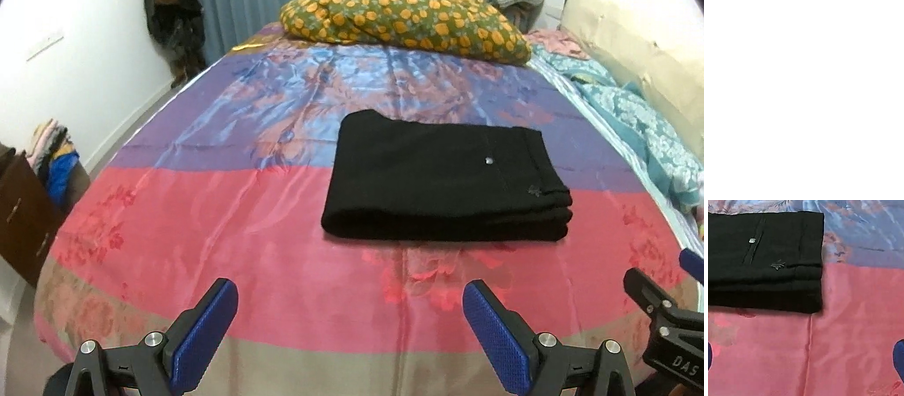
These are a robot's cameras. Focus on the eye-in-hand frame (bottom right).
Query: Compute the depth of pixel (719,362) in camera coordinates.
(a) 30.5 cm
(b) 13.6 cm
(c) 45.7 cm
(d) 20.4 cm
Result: (d) 20.4 cm
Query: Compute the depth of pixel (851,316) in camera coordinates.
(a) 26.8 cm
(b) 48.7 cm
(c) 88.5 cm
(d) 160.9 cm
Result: (a) 26.8 cm
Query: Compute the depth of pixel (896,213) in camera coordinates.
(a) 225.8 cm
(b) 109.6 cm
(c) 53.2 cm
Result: (c) 53.2 cm
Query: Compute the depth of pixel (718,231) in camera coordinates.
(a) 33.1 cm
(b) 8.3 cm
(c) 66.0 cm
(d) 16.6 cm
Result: (a) 33.1 cm
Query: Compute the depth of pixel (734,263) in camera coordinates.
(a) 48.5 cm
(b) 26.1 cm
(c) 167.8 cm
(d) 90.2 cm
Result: (b) 26.1 cm
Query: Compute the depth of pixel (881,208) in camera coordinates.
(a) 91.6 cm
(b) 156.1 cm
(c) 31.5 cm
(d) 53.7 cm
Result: (d) 53.7 cm
